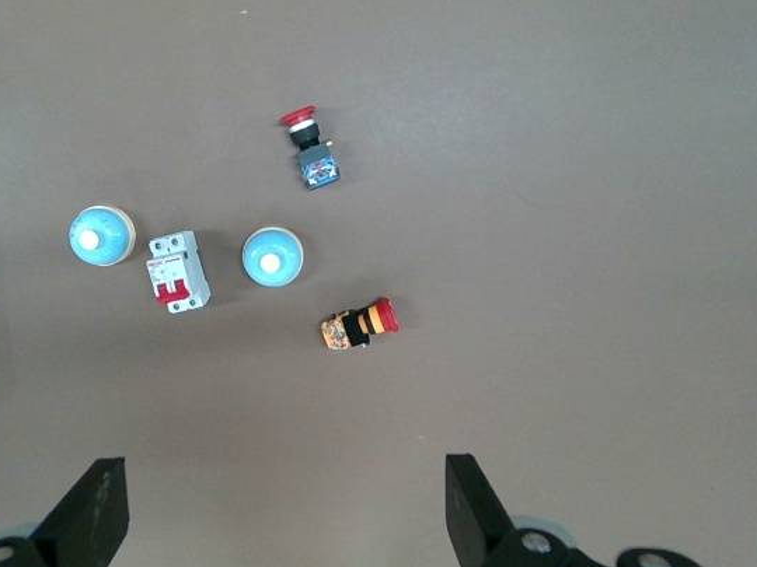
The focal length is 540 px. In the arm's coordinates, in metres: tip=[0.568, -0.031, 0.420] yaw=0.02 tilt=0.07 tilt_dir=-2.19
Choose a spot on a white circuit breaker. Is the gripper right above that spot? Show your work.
White circuit breaker: at (175, 269)
Going straight down, the gripper lands at: (324, 255)
Gap right in the picture ≈ -0.141 m
Gap up in the picture ≈ -0.003 m
Picture right, in the arm's axes = (cos(yaw), sin(yaw)) = (cos(0.02), sin(0.02)) = (1.000, 0.020)
Picture up, in the arm's axes = (-sin(yaw), cos(yaw)) = (-0.020, 1.000)
Move = gap right × picture right + gap up × picture up = -0.141 × (1.000, 0.020) + (-0.003) × (-0.020, 1.000) = (-0.141, -0.006) m
Target = tip + move = (0.568, -0.031) + (-0.141, -0.006) = (0.427, -0.037) m
Length of the move = √((-0.141)² + (-0.006)²) = 0.141 m
Lined up (within 0.02 m)? 0.141 ≥ 0.02, so no
